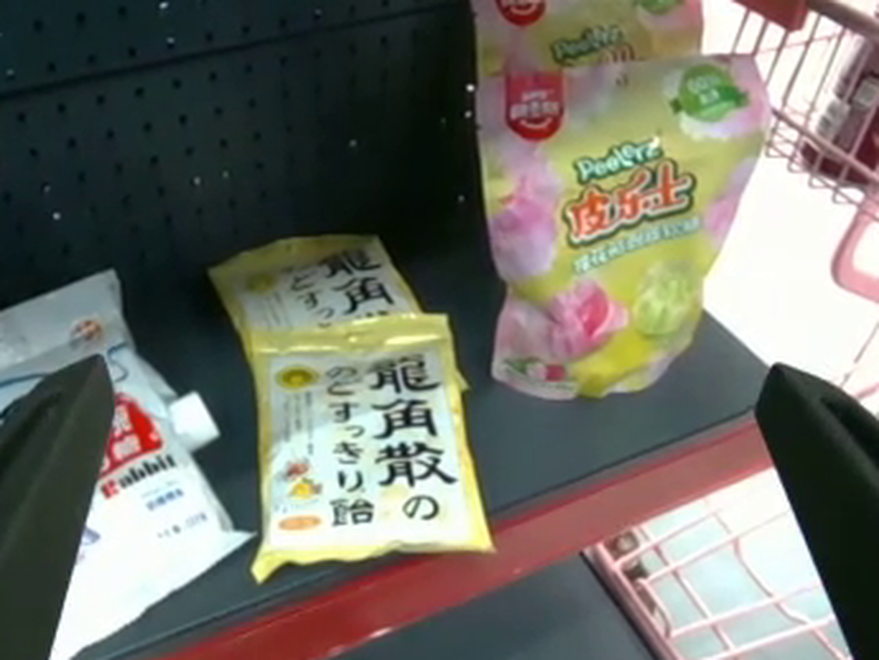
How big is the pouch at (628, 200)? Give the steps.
Real size ≈ 19.7 cm
Opposite edges: (619, 64), (642, 385)
Apparent size = √((642 - 619)² + (385 - 64)²) = 322 px
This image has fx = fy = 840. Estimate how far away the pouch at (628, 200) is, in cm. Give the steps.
Depth = focal length × real size / apparent size = 840 × 19.7 / 322 = 51.4 cm
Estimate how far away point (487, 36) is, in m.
0.550
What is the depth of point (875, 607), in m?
0.099
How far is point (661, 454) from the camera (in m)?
0.528
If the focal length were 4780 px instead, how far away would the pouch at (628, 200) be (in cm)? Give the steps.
Depth = focal length × real size / apparent size = 4780 × 19.7 / 322 = 292.4 cm
